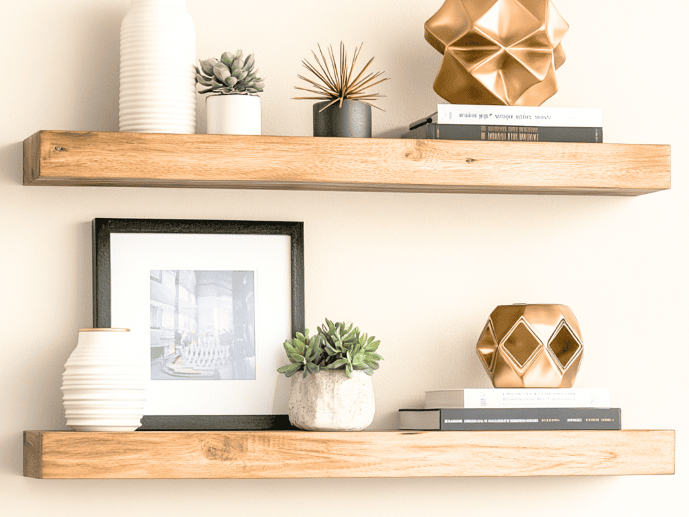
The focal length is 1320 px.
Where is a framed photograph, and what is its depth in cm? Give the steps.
Location: (204, 314)
Opposite edges: (149, 221), (270, 427)
Size in pixels = sqrt((270 - 149)**2 + (427 - 221)**2) = 239 px
True size ~ 33.8 cm
Depth = focal length * true size / size in pixels = 1320 * 33.8 / 239 = 186.7 cm
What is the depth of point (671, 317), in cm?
198.9
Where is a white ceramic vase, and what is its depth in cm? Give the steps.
Location: (105, 382)
Opposite edges: (101, 430), (108, 328)
Size in pixels = sqrt((108 - 101)**2 + (430 - 328)**2) = 102 px
True size ~ 13.5 cm
Depth = focal length * true size / size in pixels = 1320 * 13.5 / 102 = 174.7 cm
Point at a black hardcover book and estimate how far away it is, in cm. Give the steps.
Location: (511, 418)
Opposite edges: (400, 420), (621, 418)
Size in pixels = sqrt((621 - 400)**2 + (420 - 418)**2) = 221 px
True size ~ 30.2 cm
Depth = focal length * true size / size in pixels = 1320 * 30.2 / 221 = 180.4 cm
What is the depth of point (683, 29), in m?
2.027
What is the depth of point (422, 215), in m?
1.944
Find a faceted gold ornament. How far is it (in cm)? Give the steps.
Location: (531, 346)
Opposite edges: (476, 346), (582, 346)
Size in pixels = 582 - 476 = 106 px
True size ~ 14.9 cm
Depth = focal length * true size / size in pixels = 1320 * 14.9 / 106 = 185.5 cm
